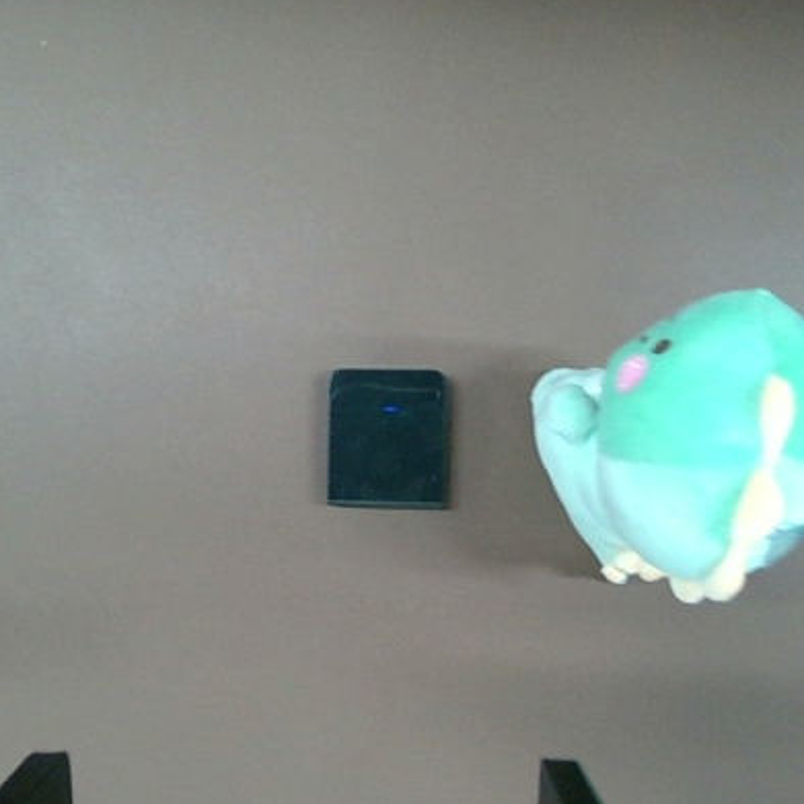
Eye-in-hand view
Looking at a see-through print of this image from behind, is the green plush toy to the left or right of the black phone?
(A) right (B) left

(B)

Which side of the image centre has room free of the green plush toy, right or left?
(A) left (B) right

(A)

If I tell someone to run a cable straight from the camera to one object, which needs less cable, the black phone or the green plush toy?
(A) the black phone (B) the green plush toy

(B)

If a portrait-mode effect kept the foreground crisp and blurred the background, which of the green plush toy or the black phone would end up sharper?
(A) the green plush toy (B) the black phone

(A)

